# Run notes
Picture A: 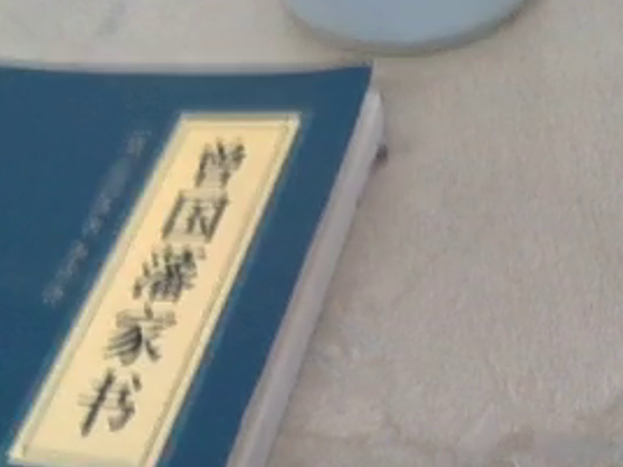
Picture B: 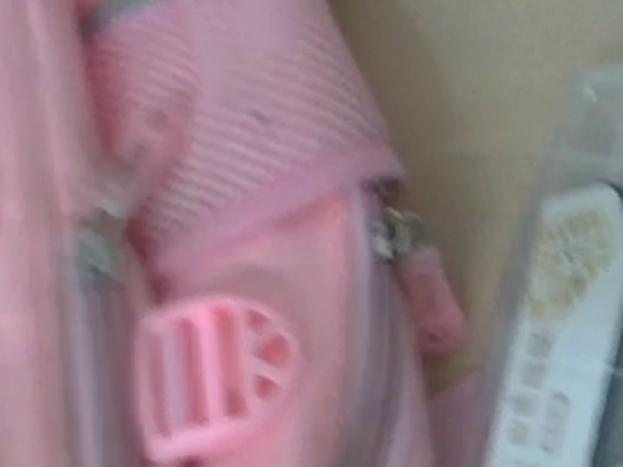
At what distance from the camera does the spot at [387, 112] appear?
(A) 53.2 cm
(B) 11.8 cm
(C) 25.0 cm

C

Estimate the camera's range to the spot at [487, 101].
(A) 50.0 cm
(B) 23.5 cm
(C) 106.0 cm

B

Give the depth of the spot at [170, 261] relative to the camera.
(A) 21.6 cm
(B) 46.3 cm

A

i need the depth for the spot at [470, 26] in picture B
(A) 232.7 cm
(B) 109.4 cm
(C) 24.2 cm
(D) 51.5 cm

C

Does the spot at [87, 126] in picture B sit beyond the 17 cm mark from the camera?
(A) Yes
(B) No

A

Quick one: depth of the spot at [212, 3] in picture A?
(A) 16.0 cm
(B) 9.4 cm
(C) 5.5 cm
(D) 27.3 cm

D

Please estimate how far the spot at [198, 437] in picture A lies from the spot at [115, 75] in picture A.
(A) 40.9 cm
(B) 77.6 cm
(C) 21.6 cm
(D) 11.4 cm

D

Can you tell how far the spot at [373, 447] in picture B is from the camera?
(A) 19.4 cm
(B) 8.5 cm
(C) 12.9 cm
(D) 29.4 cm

A

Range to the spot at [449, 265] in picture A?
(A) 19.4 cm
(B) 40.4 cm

A

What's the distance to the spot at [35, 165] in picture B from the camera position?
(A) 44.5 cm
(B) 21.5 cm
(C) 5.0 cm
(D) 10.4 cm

B

